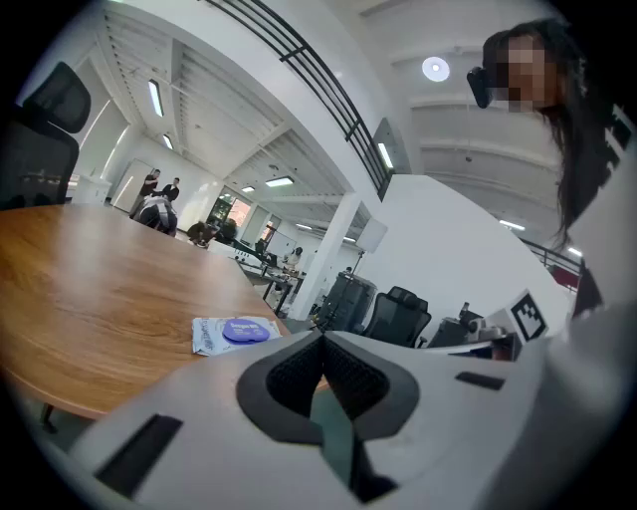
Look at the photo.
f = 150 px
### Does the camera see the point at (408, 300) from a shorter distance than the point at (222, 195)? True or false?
True

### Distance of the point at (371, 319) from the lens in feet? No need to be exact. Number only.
5

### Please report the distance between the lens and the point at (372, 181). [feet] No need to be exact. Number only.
10

